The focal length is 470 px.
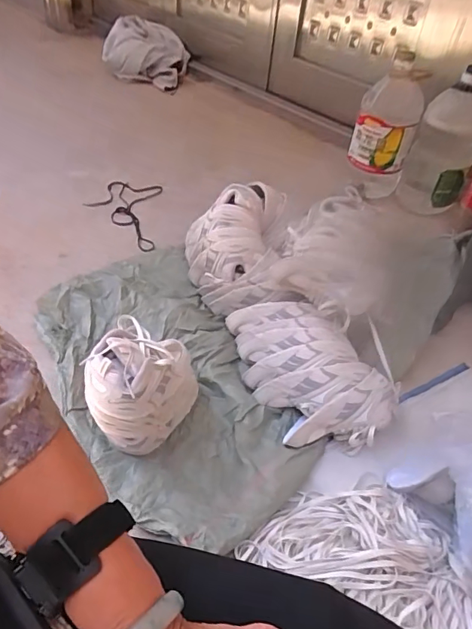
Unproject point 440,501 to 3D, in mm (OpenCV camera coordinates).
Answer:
(324, 307, 772)

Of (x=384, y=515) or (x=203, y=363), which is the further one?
(x=203, y=363)

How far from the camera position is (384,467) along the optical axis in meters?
0.828

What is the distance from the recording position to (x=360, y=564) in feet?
2.072

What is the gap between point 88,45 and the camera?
94.80 inches

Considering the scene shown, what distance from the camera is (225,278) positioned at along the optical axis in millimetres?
1071

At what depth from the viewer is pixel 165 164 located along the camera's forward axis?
1877 mm

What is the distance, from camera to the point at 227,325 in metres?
1.044

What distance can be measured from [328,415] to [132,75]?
1937mm

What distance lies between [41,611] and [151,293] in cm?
89.6

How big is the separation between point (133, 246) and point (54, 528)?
1146 mm

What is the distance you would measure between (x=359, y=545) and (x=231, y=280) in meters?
0.598

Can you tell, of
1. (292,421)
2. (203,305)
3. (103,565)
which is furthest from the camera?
(203,305)

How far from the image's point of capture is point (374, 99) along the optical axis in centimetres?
149.5

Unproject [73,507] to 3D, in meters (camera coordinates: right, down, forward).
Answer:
(-0.094, 0.113, 0.252)

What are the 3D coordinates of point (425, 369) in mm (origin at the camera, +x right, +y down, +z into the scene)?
(404, 133, 1097)

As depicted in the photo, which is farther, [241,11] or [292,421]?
[241,11]

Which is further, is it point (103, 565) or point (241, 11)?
point (241, 11)

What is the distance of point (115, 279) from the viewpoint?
1.115m

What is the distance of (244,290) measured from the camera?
1.053 m

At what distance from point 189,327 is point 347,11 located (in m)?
1.293

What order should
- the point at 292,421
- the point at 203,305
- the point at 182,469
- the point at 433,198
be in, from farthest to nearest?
the point at 433,198 > the point at 203,305 > the point at 292,421 > the point at 182,469

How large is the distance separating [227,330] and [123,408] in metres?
0.382
